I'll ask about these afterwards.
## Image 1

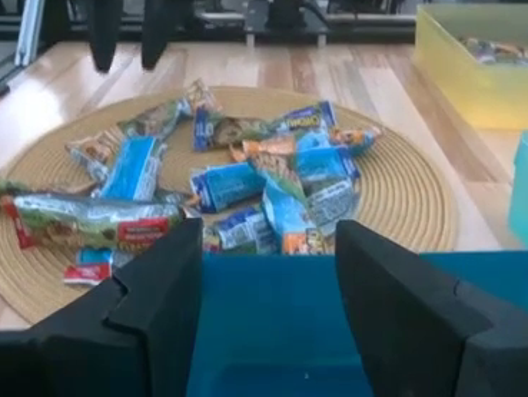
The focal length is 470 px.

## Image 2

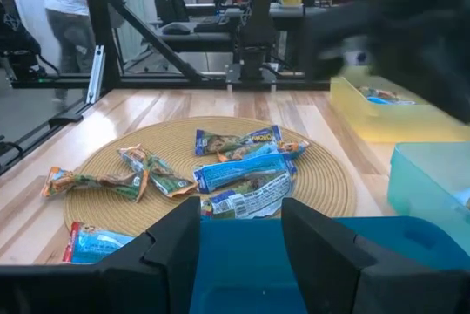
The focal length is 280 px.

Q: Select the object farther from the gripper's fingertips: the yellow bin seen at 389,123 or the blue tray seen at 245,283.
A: The yellow bin
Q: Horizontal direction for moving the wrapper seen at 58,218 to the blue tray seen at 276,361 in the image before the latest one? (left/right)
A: Right
